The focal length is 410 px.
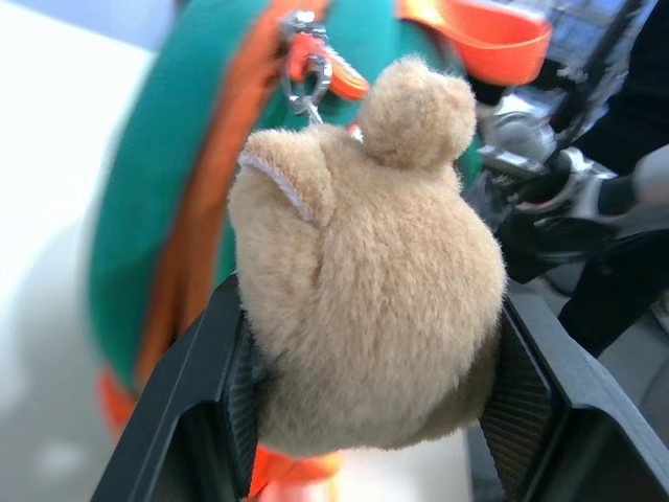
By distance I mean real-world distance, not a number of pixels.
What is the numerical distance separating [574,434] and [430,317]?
1.07 inches

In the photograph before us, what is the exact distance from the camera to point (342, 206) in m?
0.070

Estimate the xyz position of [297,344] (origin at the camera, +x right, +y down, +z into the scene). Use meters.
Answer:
(-0.006, 0.015, 0.068)

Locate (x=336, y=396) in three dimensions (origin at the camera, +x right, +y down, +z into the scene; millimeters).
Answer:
(0, 24, 68)

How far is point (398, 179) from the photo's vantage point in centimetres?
7.6

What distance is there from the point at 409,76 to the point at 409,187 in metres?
0.020

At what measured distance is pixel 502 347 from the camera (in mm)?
74

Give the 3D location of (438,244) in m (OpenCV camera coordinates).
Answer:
(0.018, -0.001, 0.070)

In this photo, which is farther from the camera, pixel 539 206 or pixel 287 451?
pixel 539 206

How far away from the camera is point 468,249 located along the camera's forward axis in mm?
72

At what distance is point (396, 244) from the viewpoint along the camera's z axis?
69mm

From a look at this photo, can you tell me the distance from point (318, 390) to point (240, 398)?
0.013m

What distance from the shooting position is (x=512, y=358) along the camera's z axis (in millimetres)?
70

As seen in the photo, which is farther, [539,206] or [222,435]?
[539,206]

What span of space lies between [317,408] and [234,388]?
1.5 cm

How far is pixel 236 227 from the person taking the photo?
0.076 meters

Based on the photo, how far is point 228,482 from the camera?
0.067 m

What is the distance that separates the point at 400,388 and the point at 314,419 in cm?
1.6

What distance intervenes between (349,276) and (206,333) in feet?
0.088

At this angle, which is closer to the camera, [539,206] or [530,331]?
[530,331]

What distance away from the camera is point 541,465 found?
64mm
